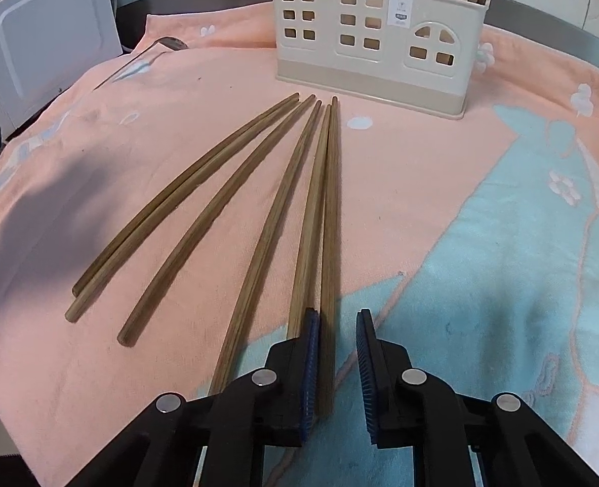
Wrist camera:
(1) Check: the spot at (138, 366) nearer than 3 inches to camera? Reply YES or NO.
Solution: NO
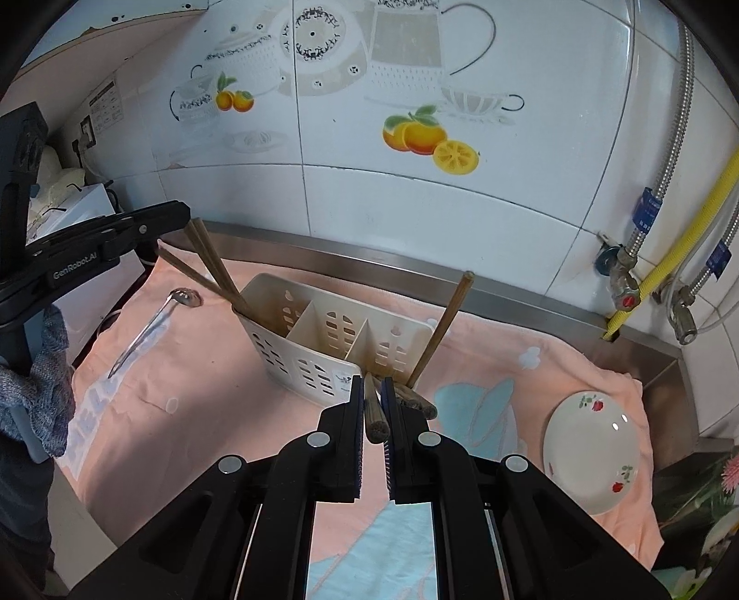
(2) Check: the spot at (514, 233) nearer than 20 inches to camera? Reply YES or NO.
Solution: YES
